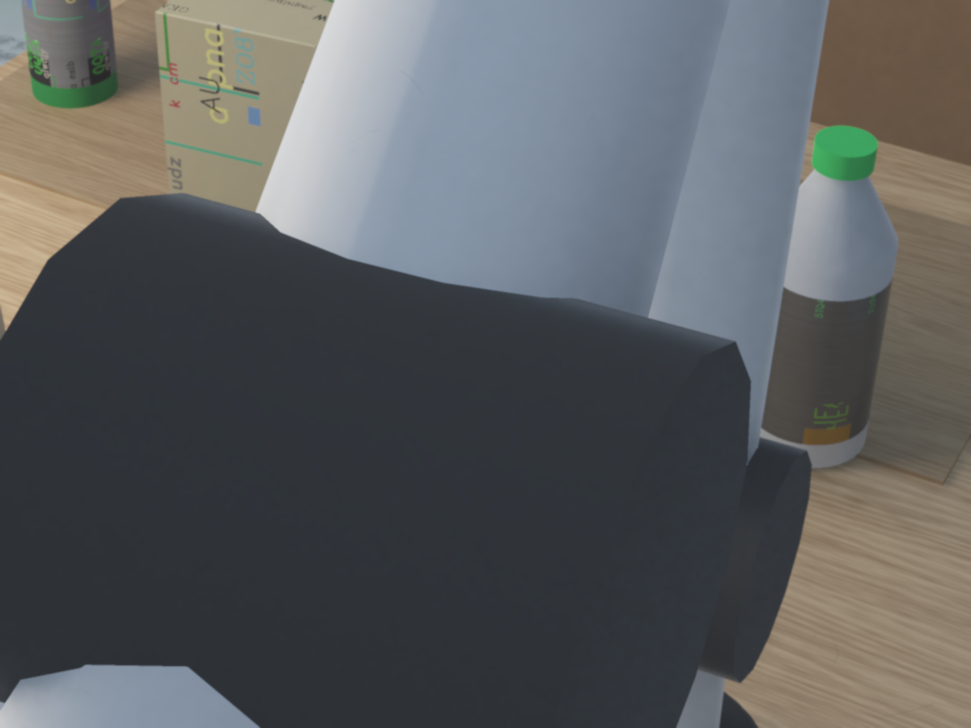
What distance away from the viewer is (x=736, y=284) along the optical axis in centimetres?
68.6

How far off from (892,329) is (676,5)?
831mm

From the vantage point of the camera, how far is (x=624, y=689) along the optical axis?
0.992ft

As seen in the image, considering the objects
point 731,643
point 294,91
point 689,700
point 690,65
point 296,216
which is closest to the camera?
point 296,216

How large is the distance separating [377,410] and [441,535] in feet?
0.07

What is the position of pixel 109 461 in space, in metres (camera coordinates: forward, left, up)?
(0.292, 0.054, -0.014)

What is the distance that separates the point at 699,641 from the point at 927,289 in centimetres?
87.7

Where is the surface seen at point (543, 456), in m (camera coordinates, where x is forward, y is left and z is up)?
(0.278, -0.008, -0.013)

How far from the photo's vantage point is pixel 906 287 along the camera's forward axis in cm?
119.1

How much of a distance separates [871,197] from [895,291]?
8.38 inches

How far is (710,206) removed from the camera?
66.7cm

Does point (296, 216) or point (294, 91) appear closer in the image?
point (296, 216)

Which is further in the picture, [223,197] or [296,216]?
[223,197]

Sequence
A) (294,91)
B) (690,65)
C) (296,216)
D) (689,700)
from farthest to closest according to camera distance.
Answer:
(294,91)
(689,700)
(690,65)
(296,216)

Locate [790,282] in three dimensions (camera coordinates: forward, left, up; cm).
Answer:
(99.6, -14.8, 4.0)

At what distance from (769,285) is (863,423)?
0.37 metres

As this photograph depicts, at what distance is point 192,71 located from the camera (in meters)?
0.99

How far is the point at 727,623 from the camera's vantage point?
725 mm

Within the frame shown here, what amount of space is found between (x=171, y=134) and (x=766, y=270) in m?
0.42

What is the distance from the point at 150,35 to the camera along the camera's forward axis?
4.675 ft

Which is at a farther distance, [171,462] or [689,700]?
[689,700]

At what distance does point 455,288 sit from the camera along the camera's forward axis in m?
0.30

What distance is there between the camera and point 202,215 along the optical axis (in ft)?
1.06
